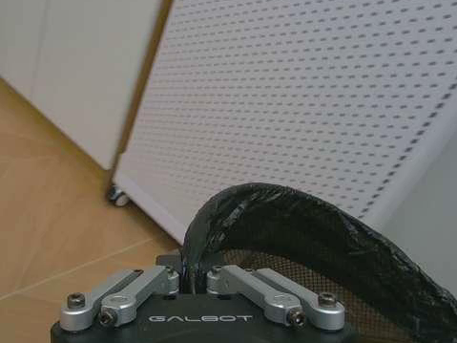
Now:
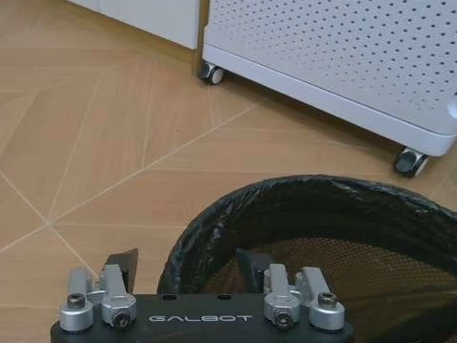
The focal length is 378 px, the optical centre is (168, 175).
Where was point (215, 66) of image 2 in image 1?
[121, 191]
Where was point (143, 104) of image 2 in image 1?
[42, 213]
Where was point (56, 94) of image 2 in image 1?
out of view
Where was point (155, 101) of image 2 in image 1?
[55, 212]
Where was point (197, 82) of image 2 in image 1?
[102, 200]
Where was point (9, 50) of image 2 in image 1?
out of view
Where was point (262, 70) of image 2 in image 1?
[162, 211]
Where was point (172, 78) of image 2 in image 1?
[80, 189]
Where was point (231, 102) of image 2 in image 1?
[128, 230]
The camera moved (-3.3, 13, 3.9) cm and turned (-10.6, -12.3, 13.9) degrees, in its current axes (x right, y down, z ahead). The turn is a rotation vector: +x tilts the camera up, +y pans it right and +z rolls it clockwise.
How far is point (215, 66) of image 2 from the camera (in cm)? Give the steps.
Match in image 1: (121, 191)
Lens distortion: small
Without the rotation = (121, 191) rotated by (10.6, 12.3, -13.9) degrees = (199, 122)
Shift in y = 122 − 66 = 56 px
Pixels from centre = 122 − 175 = -53 px
Depth = (focal length × move down − pixels from centre × move ahead) ÷ shift = (378 × 13 − (-53) × 3.9) ÷ 56 = (4914 − (-206.7)) ÷ 56 = 5120.7 ÷ 56 = 91.4 cm
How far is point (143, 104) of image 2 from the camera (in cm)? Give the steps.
Match in image 1: (42, 213)
Lens distortion: small
Without the rotation = (42, 213) rotated by (10.6, 12.3, -13.9) degrees = (131, 161)
Shift in y = 161 − 104 = 57 px
Pixels from centre = 161 − 175 = -14 px
Depth = (focal length × move down − pixels from centre × move ahead) ÷ shift = (378 × 13 − (-14) × 3.9) ÷ 57 = (4914 − (-54.6)) ÷ 57 = 4968.6 ÷ 57 = 87.2 cm
